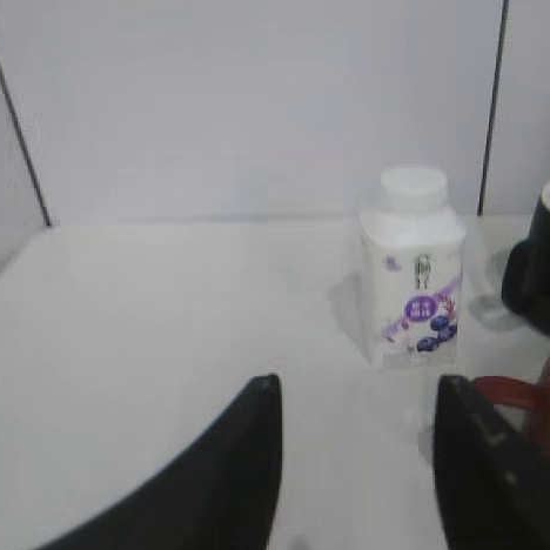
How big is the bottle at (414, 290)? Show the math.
Actual size ≈ 12.3 cm
Edge pixels: (411, 166), (417, 365)
Apparent size = √((417 − 411)² + (365 − 166)²) = 199 px
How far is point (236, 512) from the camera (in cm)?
8.1
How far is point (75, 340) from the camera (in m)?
0.39
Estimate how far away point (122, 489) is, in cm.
29.4
